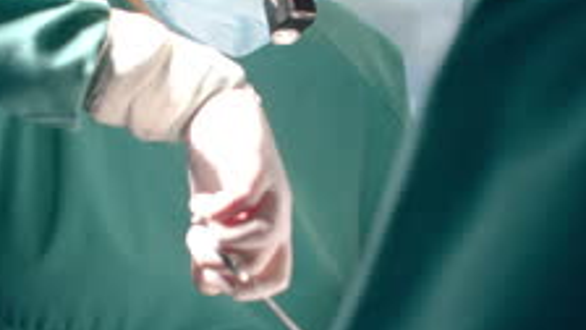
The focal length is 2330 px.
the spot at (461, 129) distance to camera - 1.16 m
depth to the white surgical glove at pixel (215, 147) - 1.53 m
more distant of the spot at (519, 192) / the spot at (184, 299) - the spot at (184, 299)
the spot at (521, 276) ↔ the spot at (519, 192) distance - 0.04 m
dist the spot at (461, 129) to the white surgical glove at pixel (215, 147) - 0.40 m
